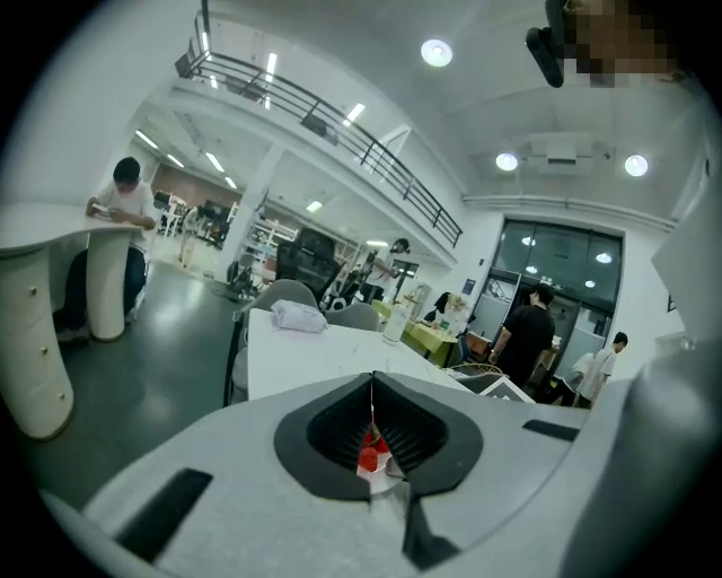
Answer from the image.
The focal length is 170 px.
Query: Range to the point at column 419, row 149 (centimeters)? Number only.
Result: 385.5
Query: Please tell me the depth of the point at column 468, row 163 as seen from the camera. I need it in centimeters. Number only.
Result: 433.1
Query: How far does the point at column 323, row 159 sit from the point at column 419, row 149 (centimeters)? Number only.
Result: 303.1
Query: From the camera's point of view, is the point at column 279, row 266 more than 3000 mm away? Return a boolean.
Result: False
